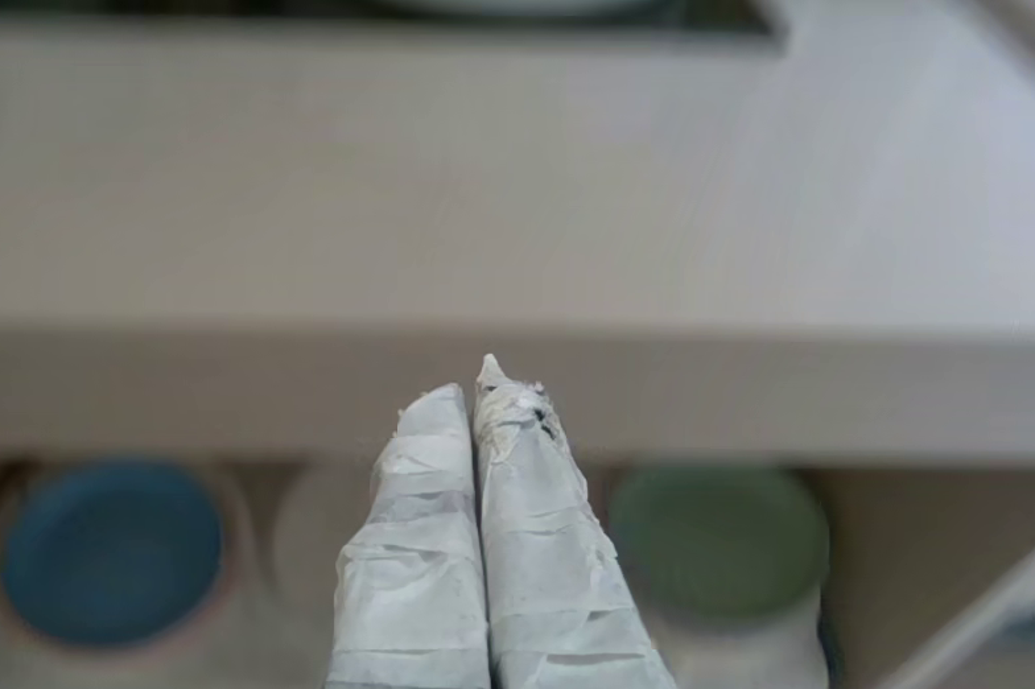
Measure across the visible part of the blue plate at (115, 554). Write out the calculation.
Actual span ≈ 19.2 cm
Edge pixels: (1, 554), (222, 554)
Apparent span = 222 - 1 = 221 px
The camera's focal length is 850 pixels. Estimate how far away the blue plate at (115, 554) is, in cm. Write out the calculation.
Distance from the camera = focal length · actual span / apparent span = 850 · 19.2 / 221 = 73.8 cm
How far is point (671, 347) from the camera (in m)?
0.38
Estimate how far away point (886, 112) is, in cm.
49.9
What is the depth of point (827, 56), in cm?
53.7
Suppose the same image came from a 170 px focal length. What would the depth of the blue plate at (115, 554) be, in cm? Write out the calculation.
Distance from the camera = focal length · actual span / apparent span = 170 · 19.2 / 221 = 14.8 cm
